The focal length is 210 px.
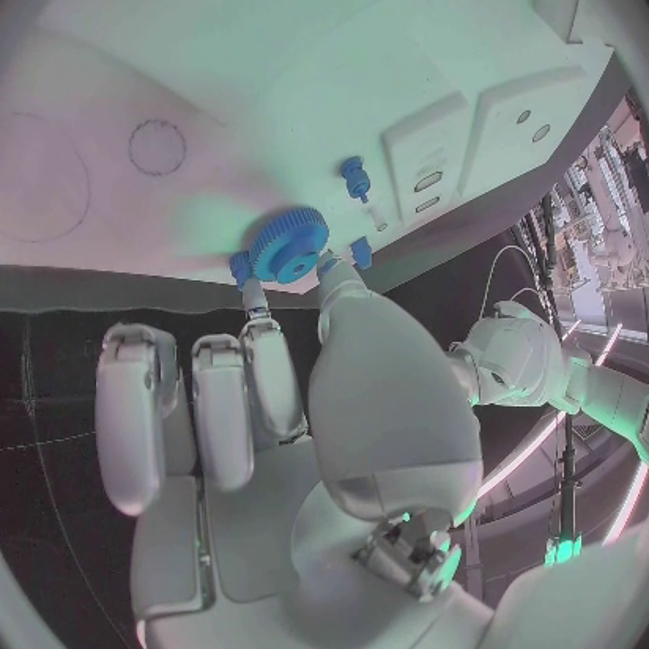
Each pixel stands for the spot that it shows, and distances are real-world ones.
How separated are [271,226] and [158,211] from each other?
6.9 cm

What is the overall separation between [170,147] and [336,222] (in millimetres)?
131

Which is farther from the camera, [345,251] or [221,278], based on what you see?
[345,251]

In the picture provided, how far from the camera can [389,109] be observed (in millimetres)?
79

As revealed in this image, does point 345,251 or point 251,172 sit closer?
point 251,172

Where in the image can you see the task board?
(180, 65)

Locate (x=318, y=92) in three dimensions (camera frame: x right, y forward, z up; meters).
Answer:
(-0.001, 0.064, 0.073)

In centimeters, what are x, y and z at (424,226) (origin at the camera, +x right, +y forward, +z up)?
(13.1, 24.7, 10.1)

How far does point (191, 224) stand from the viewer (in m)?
0.10

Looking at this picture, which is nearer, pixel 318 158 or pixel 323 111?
pixel 323 111

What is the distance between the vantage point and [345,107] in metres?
0.07

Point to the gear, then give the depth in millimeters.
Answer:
(285, 243), 134 millimeters

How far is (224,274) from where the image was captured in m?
0.17

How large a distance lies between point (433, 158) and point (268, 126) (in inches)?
4.24

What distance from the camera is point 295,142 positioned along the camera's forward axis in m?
0.08

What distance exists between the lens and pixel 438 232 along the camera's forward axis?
292 mm

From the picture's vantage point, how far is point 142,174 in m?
0.06

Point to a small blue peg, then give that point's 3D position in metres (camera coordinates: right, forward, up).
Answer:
[353, 178], at (0.017, 0.107, 0.065)

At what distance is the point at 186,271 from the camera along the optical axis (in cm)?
14.1
